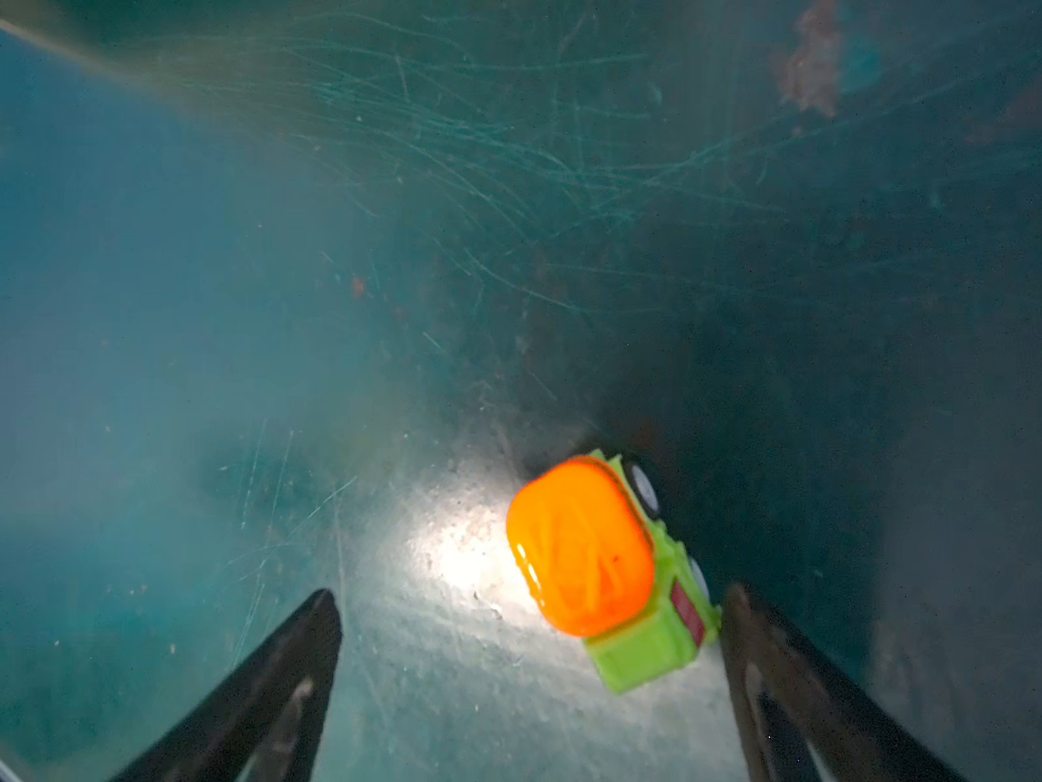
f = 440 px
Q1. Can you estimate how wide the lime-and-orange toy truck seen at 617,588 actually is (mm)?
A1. Close to 32 millimetres.

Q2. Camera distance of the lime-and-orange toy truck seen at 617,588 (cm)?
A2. 8.9 centimetres, roughly.

